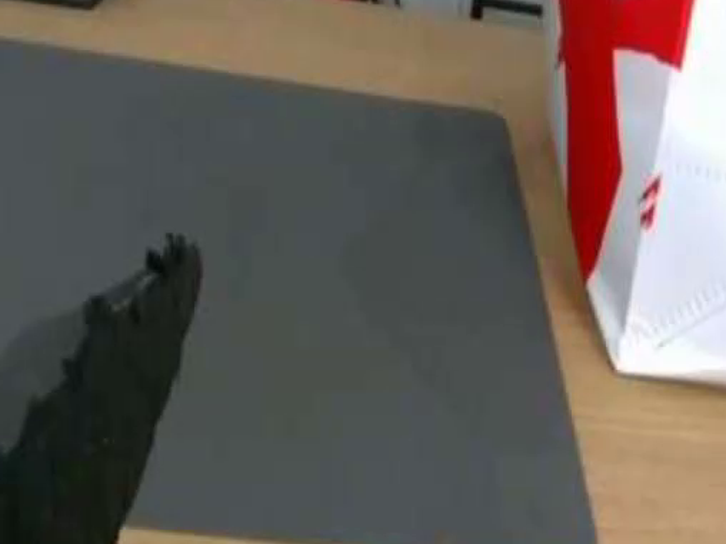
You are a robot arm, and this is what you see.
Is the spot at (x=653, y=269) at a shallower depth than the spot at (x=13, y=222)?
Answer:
Yes.
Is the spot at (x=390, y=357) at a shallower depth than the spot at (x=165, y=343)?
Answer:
No.
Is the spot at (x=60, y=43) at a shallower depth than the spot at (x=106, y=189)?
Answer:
No.
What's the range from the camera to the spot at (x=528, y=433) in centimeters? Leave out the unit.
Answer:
35.9
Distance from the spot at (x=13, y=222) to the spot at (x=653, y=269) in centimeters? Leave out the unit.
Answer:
37.8
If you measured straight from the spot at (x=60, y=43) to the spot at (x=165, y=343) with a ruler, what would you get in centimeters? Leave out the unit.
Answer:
59.2
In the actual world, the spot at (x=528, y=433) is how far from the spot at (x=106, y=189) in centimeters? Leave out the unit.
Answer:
30.1
